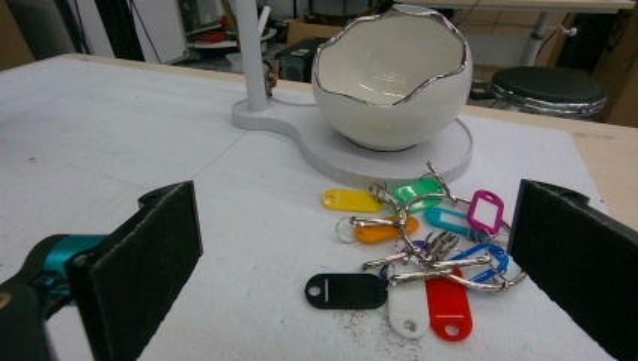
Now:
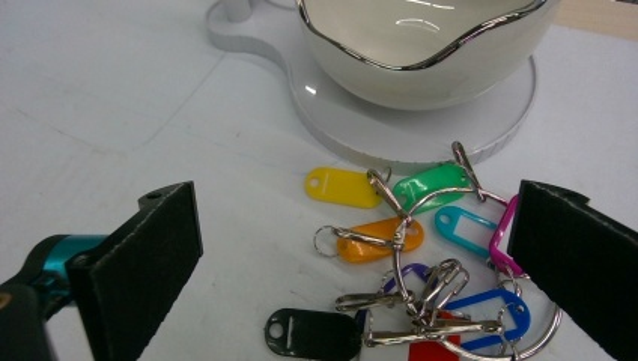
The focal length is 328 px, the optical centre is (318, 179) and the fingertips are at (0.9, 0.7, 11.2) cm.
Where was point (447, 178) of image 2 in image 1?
[428, 188]
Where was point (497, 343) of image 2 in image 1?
[490, 277]
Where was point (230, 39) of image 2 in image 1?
[252, 120]
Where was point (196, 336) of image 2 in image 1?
[242, 303]
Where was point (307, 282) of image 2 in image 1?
[334, 259]
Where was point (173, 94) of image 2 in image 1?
[207, 153]
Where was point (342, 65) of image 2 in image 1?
[349, 109]
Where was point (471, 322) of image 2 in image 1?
[468, 259]
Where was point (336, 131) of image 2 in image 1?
[342, 164]
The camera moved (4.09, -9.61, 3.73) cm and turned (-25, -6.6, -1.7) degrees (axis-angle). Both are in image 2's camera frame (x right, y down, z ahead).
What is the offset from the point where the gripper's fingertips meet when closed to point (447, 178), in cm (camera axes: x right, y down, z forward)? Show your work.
Same point in image 1: (428, 188)
Lens distortion: small
With the camera's turn undone = (428, 188) rotated by (25, 6.6, 1.7) degrees = (487, 38)
Shift in y = 38 - 178 = -140 px
Pixels from centre = 38 - 179 = -141 px
Depth = (focal length × move down - pixels from centre × move ahead) / shift = (328 × (-9.61) - (-141) × 3.73) / (-140) = (-3152.08 - (-525.93)) / (-140) = -2626.15 / (-140) = 18.8 cm
Right of the camera = (x - centre x) × depth / focal length = (447 - 318) × 18.8 / 328 = 7.4 cm
Down from the camera = (y - centre y) × depth / focal length = (178 - 179) × 18.8 / 328 = -0.1 cm
Offset = (right, down, depth) - fingertips = (7.4, -0.1, 18.8) - (0.9, 0.7, 11.2) = (6.5, -0.8, 7.6) cm
Would closing now pinch that exact spot? no
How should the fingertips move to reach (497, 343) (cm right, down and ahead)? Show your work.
Same point in image 1: (490, 277)
Lens distortion: small
With the camera's turn undone = (490, 277) rotated by (25, 6.6, 1.7) degrees = (533, 138)
Shift in y = 138 - 343 = -205 px
Pixels from centre = 138 - 179 = -41 px
Depth = (focal length × move down - pixels from centre × move ahead) / shift = (328 × (-9.61) - (-41) × 3.73) / (-205) = (-3152.08 - (-152.93)) / (-205) = -2999.15 / (-205) = 14.6 cm
Right of the camera = (x - centre x) × depth / focal length = (497 - 318) × 14.6 / 328 = 8.0 cm
Down from the camera = (y - centre y) × depth / focal length = (343 - 179) × 14.6 / 328 = 7.3 cm
Offset = (right, down, depth) - fingertips = (8.0, 7.3, 14.6) - (0.9, 0.7, 11.2) = (7.1, 6.6, 3.4) cm
Would closing now pinch that exact spot? no
